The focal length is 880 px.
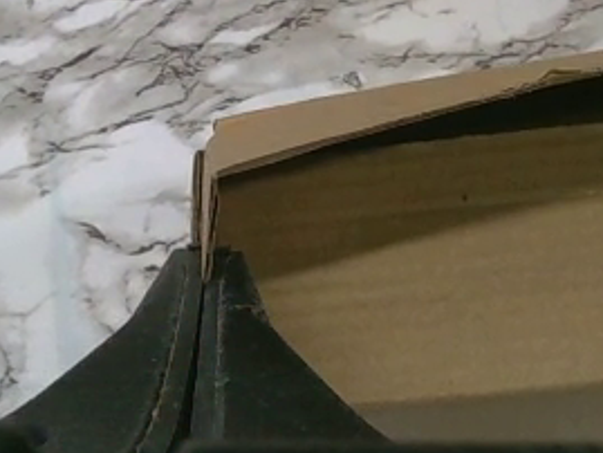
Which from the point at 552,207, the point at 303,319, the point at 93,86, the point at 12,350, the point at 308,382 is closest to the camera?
the point at 308,382

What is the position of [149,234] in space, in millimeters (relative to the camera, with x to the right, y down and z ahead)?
(-44, 2, 251)

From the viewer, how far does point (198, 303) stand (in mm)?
120

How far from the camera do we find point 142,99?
0.27 meters

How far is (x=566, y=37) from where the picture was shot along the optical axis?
281 millimetres

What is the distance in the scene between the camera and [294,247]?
16.7 cm

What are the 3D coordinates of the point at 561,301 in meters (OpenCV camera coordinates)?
(0.050, 0.014, 0.174)

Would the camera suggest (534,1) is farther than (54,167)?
Yes

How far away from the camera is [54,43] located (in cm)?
27.2

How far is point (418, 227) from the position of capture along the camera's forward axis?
17.4 centimetres

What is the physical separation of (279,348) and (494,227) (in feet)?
0.28

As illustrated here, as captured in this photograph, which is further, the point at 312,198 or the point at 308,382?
the point at 312,198

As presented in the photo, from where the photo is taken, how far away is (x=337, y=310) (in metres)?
0.16

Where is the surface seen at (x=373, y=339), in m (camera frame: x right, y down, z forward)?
(0.013, 0.020, 0.163)

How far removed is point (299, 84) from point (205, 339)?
0.576ft

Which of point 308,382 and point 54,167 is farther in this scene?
point 54,167

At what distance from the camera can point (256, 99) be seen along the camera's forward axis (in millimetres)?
268

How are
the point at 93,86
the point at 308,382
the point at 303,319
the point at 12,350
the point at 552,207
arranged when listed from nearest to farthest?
the point at 308,382, the point at 303,319, the point at 552,207, the point at 12,350, the point at 93,86

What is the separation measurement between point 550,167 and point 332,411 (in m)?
0.12

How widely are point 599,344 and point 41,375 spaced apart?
0.469 ft

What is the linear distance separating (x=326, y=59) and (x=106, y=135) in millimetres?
72

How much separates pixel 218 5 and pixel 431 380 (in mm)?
162

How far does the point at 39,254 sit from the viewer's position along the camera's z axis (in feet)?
0.81
